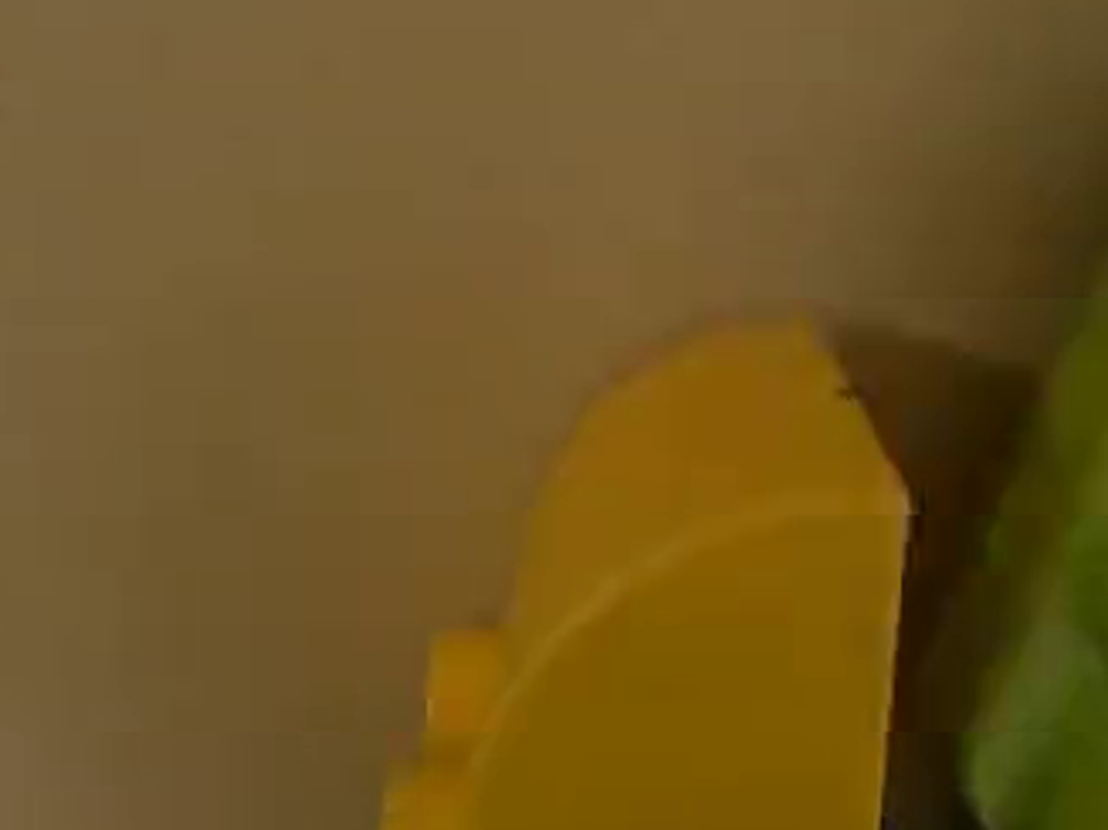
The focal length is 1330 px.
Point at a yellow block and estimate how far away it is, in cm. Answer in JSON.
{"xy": [675, 780], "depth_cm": 6.4}
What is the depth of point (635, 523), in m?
0.066
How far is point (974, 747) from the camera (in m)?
0.076
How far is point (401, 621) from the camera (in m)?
0.092
